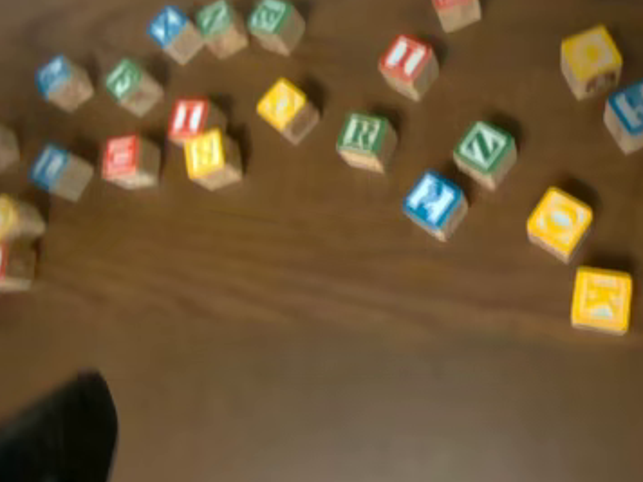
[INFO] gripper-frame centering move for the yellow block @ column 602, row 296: Right: 119 millimeters, down: 126 millimeters.
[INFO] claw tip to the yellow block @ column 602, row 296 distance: 268 millimeters.
